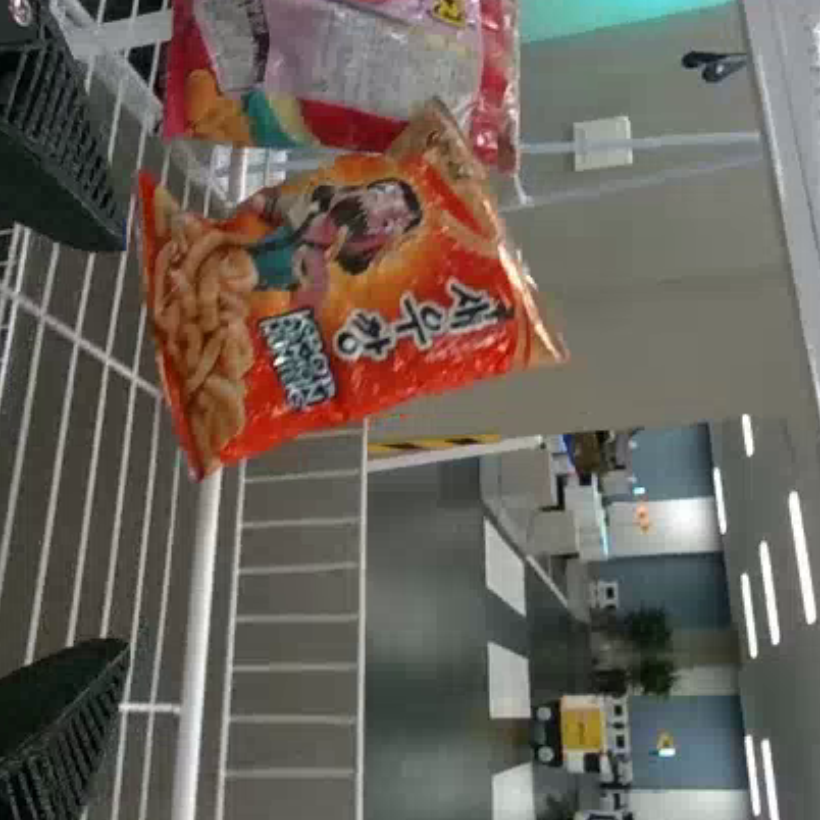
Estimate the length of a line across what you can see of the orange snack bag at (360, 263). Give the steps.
Actual size ≈ 20.0 cm
Endpoints: (153, 331), (500, 219)
Size in pixels = √((500 - 153)² + (331 - 219)²) = 365 px
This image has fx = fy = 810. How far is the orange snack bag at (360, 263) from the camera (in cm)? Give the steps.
Depth = focal length × actual size / size in pixels = 810 × 20.0 / 365 = 44.4 cm
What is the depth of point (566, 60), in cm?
176.7
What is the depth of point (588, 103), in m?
1.719
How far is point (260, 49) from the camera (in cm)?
48.1
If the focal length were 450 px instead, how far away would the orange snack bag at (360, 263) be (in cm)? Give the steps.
Depth = focal length × actual size / size in pixels = 450 × 20.0 / 365 = 24.7 cm
